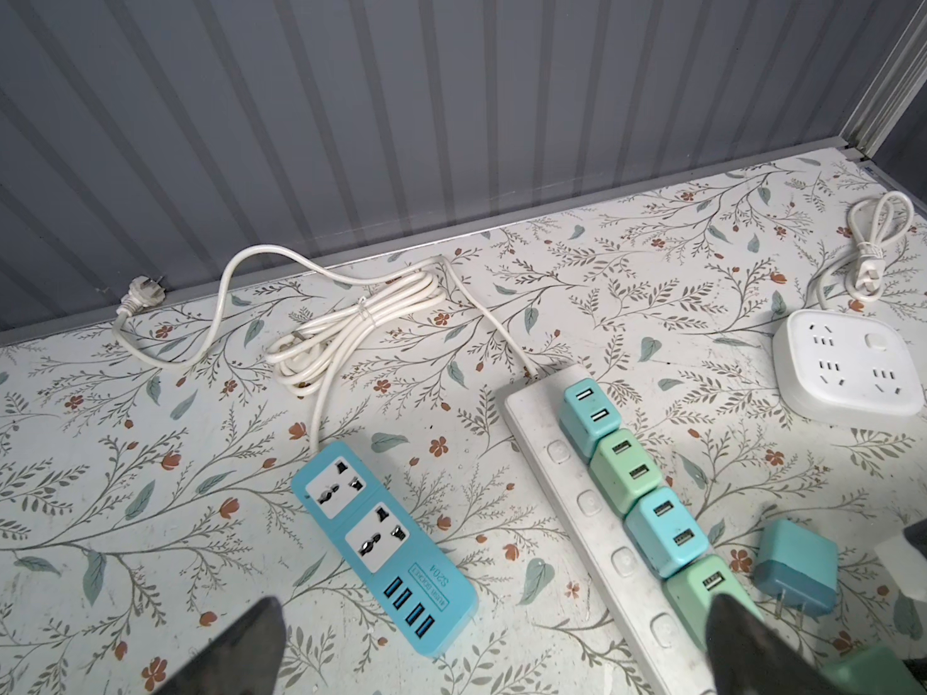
To put the plug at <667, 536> at the image centre by turning the camera, should the camera turn left or right? Answer: Right.
To line the shorter blue power strip at <424, 593> up horizontally with the plug in the image, which way should it not slide, left or right? Answer: Left.
With image x growing to the right, if the target is the white power strip at <676, 667> and the gripper is at the shorter blue power strip at <424, 593>, is the error (target x minus gripper x) negative or positive? Answer: Positive.
If the image were displayed upside down on a monitor, which of the plug or the white power strip at <676, 667> would a viewer see further up the screen? Answer: The white power strip.
